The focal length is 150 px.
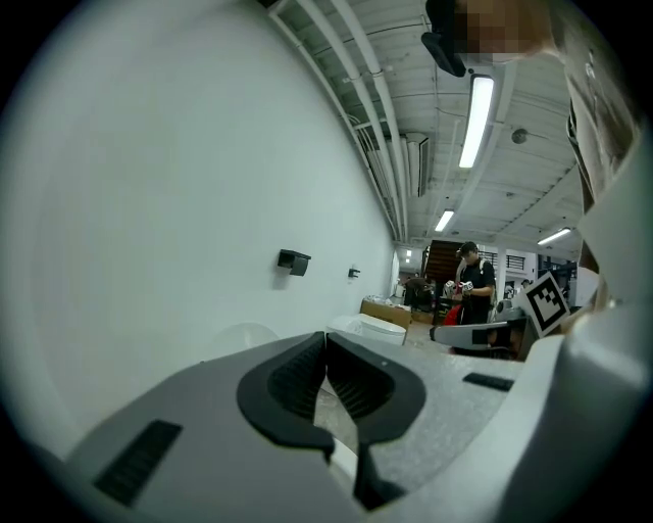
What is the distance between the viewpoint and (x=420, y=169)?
1741 mm

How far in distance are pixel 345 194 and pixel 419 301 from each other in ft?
13.345

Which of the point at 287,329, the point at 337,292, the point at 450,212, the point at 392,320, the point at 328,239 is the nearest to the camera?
the point at 287,329

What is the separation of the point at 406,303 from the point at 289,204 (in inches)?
178.35

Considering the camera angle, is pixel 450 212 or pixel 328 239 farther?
pixel 450 212

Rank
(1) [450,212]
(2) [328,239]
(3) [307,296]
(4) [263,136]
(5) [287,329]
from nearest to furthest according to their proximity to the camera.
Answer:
1. (4) [263,136]
2. (5) [287,329]
3. (3) [307,296]
4. (2) [328,239]
5. (1) [450,212]

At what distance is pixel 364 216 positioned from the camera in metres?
2.009

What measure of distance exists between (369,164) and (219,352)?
7.417 feet

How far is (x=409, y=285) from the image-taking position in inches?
164.10

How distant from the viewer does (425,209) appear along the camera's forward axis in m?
3.044

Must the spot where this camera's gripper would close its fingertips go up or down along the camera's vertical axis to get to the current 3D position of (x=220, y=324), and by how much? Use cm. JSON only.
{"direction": "down", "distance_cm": 24.0}

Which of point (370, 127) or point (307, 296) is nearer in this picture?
point (307, 296)

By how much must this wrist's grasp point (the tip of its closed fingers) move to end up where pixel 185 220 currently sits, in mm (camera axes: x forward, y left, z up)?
(322, 505, 193)

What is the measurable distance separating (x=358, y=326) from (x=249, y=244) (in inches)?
44.05

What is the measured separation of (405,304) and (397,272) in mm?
1536

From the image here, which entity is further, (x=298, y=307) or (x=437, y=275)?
(x=437, y=275)

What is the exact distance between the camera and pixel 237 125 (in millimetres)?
503

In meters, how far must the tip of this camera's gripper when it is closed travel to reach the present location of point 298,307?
0.997

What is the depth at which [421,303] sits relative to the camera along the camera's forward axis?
12.930 ft

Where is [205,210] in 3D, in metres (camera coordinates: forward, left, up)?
(0.491, 0.454, 0.184)

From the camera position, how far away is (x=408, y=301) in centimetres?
412.6

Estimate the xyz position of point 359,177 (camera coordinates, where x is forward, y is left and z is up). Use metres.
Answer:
(1.744, -0.438, 1.009)

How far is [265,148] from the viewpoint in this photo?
658 millimetres

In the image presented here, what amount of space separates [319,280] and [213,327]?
82.8 cm

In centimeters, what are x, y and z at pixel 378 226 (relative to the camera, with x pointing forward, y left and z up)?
(267.7, -97.9, 59.5)

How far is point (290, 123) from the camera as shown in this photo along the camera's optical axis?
0.746 m

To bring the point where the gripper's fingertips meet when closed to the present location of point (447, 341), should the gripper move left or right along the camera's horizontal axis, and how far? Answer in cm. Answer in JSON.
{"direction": "right", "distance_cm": 16.3}
